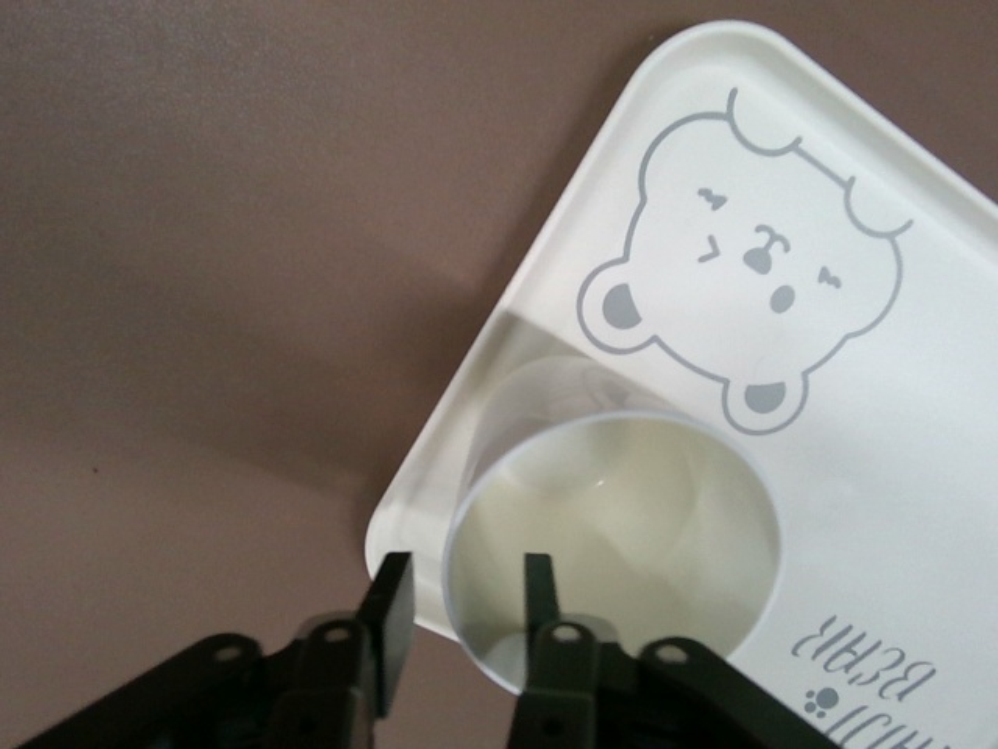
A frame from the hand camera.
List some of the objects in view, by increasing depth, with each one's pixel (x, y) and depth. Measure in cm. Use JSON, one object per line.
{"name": "white plastic cup", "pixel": [654, 525], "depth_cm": 18.5}
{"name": "white tray", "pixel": [743, 239], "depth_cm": 19.8}

